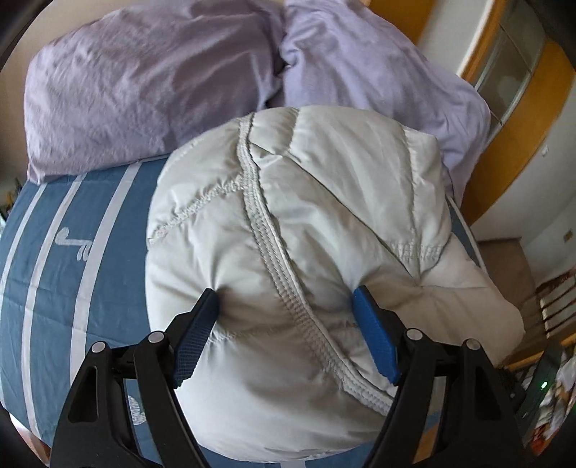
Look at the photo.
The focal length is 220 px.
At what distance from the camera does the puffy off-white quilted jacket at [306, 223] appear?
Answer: ~12 centimetres
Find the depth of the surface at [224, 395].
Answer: ~9 centimetres
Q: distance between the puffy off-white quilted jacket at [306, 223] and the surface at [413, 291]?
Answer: ~8 centimetres
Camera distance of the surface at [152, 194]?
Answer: ~30 centimetres
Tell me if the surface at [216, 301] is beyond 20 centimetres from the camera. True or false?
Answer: false
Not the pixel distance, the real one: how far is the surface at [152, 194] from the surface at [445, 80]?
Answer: ~63 centimetres
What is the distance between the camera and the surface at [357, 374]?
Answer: ~9 centimetres
